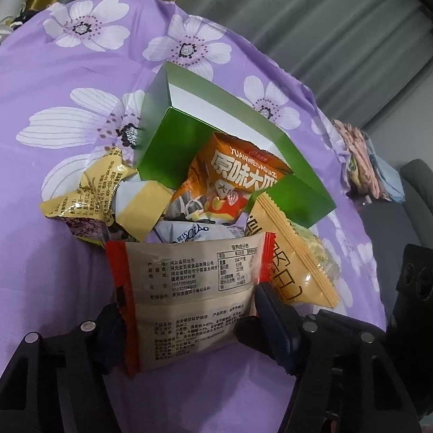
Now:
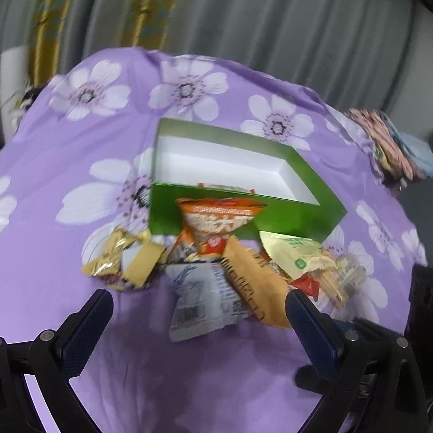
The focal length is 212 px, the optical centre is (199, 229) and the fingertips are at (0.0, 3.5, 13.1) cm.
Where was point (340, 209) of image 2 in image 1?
[331, 202]
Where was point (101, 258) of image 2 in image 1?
[74, 194]
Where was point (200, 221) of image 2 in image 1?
[232, 168]
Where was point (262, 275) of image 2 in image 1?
[300, 243]
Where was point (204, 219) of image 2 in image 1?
[238, 166]
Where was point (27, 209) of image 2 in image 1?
out of view
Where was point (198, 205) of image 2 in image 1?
[234, 148]
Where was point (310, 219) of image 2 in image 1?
[297, 205]
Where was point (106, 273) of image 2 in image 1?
[79, 217]
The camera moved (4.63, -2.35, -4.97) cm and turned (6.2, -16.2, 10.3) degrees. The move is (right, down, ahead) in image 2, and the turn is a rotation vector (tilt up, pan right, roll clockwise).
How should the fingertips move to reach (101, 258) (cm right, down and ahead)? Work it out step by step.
In image 1: (74, 194)
Lens distortion: large, but it has little effect on this depth
With the camera's turn undone = (74, 194) rotated by (-6.2, 16.2, -10.3) degrees = (143, 235)
Parallax in x = 143 - 101 = 42 px
Pixels from centre = 143 - 199 = -56 px
Depth = (focal length × move right - pixels from centre × move ahead) / parallax = (212 × 4.63 - (-56) × (-4.97)) / 42 = (981.56 - 278.32) / 42 = 703.24 / 42 = 16.7 cm
Right of the camera ≈ -8.5 cm
Down from the camera ≈ 2.5 cm
Offset = (right, down, depth) - fingertips = (-8.5, 2.5, 16.7) - (0.0, 3.5, 13.1) = (-8.5, -1.0, 3.6) cm
Would closing now pinch that exact spot? no
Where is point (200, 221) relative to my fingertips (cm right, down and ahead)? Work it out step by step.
In image 1: (232, 168)
Lens distortion: small
With the camera's turn undone = (232, 168) rotated by (-6.2, 16.2, -10.3) degrees = (285, 178)
Parallax in x = 285 - 200 = 85 px
Pixels from centre = 285 - 199 = 86 px
Depth = (focal length × move right - pixels from centre × move ahead) / parallax = (212 × 4.63 - 86 × (-4.97)) / 85 = (981.56 - (-427.42)) / 85 = 1408.98 / 85 = 16.6 cm
Right of the camera = (x - centre x) × depth / focal length = (200 - 199) × 16.6 / 212 = 0.1 cm
Down from the camera = (y - centre y) × depth / focal length = (221 - 229) × 16.6 / 212 = -0.6 cm
Offset = (right, down, depth) - fingertips = (0.1, -0.6, 16.6) - (0.0, 3.5, 13.1) = (0.1, -4.1, 3.5) cm
Would closing now pinch that exact spot? no
